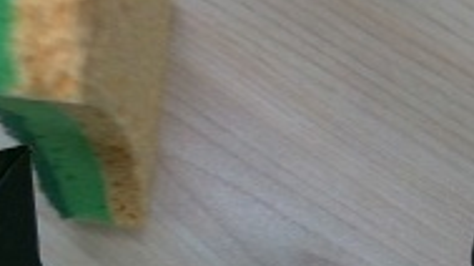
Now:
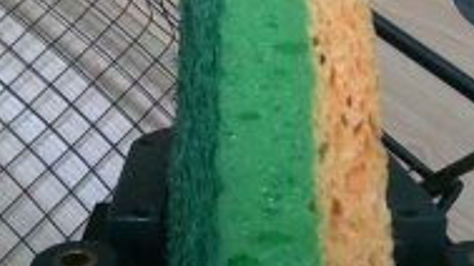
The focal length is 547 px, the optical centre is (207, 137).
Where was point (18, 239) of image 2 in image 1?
out of view
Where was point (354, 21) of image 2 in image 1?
moved
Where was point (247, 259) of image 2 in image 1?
moved
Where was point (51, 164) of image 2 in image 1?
out of view
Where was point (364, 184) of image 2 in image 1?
moved
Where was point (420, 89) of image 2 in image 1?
out of view
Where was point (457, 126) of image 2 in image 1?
out of view
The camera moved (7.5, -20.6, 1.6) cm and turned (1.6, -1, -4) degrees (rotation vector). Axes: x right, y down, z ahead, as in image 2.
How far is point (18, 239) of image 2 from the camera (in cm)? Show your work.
Match in image 1: out of view, so can't triangulate
Depth ≈ 20.9 cm
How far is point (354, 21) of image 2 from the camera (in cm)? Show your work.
Match in image 1: it moved, so can't triangulate
Depth ≈ 7.5 cm
